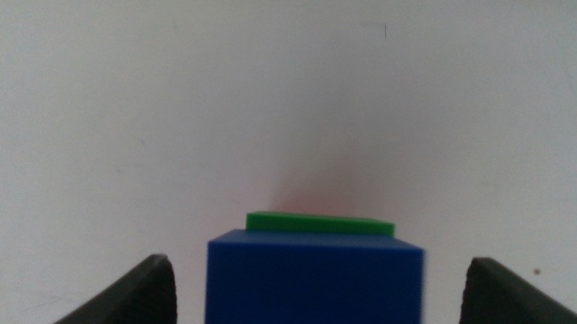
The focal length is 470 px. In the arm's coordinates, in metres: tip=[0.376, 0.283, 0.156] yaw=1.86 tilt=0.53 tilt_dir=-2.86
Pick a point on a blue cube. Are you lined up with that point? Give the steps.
Blue cube: at (314, 295)
Spot straight below the gripper: (313, 292)
Gap right in the picture ≈ 0.000 m
Gap up in the picture ≈ -0.001 m
Picture right, in the arm's axes = (cos(yaw), sin(yaw)) = (cos(1.86), sin(1.86)) = (-0.285, 0.958)
Picture up, in the arm's axes = (-sin(yaw), cos(yaw)) = (-0.958, -0.285)
Move = gap right × picture right + gap up × picture up = 0.000 × (-0.285, 0.958) + (-0.001) × (-0.958, -0.285) = (0.001, 0.000) m
New position = tip + move = (0.376, 0.283) + (0.001, 0.000) = (0.377, 0.283) m
Length of the move = √(0.001² + 0.000²) = 0.001 m
Lined up (within 0.02 m)? 0.001 < 0.02, so yes
